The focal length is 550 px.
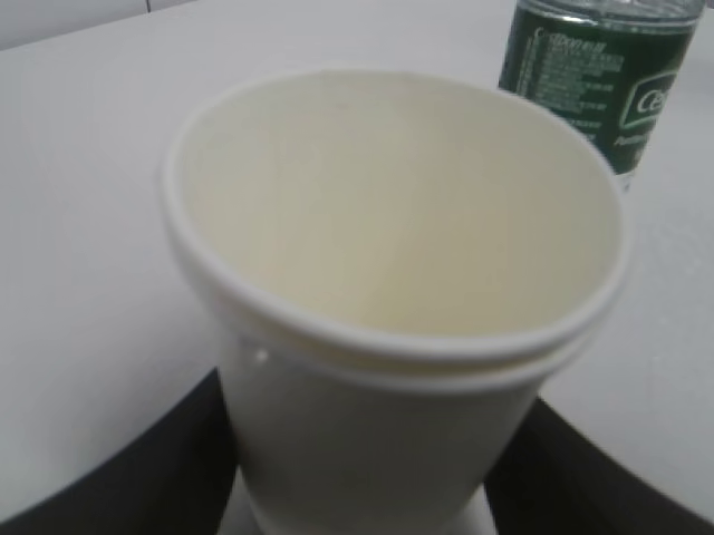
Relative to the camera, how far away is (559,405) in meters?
0.139

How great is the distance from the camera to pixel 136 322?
15.1cm

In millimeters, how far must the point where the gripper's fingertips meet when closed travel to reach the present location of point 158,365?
56

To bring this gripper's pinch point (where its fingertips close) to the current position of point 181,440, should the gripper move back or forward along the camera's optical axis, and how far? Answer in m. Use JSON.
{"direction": "back", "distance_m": 0.034}

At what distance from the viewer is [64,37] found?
32.9 cm

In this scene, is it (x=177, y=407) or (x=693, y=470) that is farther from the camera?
(x=693, y=470)

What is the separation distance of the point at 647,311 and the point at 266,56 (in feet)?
0.843

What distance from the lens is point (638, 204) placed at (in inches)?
8.80

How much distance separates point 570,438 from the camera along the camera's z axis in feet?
0.298

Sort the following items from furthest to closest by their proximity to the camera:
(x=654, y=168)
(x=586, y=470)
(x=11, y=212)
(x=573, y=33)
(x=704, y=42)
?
(x=704, y=42) > (x=654, y=168) > (x=11, y=212) > (x=573, y=33) > (x=586, y=470)

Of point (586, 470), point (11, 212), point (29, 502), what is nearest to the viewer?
point (586, 470)

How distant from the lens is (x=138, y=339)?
0.480 ft

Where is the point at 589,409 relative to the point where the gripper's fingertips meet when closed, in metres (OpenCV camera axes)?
(0.056, 0.008, 0.017)

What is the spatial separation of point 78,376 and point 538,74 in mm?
151

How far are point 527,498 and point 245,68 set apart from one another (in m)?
0.279

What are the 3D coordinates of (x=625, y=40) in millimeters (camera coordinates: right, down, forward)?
(75, -59, 156)

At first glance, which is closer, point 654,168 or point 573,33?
point 573,33

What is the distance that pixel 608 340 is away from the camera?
158mm

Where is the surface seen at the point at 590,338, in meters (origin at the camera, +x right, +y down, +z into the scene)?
(0.066, 0.025, 0.157)

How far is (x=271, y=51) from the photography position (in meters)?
0.340

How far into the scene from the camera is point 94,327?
149mm

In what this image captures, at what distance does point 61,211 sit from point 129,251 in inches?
1.38

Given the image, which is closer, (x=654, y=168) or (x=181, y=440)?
(x=181, y=440)

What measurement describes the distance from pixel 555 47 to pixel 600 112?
24mm

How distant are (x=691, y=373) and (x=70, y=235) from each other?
0.622 ft

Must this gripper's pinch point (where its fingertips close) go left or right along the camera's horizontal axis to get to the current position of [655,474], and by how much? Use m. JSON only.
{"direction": "right", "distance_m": 0.065}

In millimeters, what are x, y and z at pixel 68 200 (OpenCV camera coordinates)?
(-102, -17, 196)
